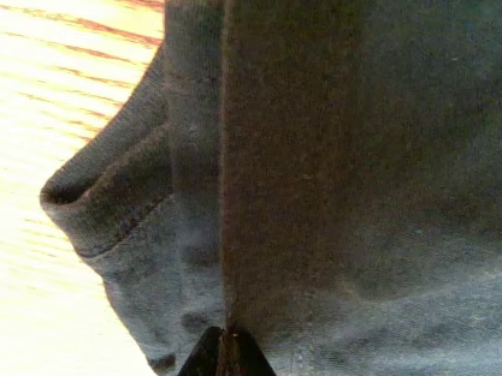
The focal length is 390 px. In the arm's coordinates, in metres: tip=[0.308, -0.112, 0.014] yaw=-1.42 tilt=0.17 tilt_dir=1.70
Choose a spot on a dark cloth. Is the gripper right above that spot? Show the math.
Dark cloth: pixel (337, 191)
Going straight down, the gripper lands at: (236, 304)
Gap right in the image ≈ 0.024 m
Gap up in the image ≈ 0.035 m
Image right, in the arm's axes = (cos(yaw), sin(yaw)) = (cos(-1.42), sin(-1.42)) = (0.150, -0.989)
Image up, in the arm's axes = (-sin(yaw), cos(yaw)) = (0.989, 0.150)
Move = gap right * image right + gap up * image up = 0.024 * (0.150, -0.989) + 0.035 * (0.989, 0.150) = (0.038, -0.018) m
New position = tip + move = (0.308, -0.112) + (0.038, -0.018) = (0.346, -0.130) m
Length of the move = sqrt(0.038^2 + (-0.018)^2) = 0.042 m
Lined up (within 0.02 m)? 0.042 >= 0.02, so no
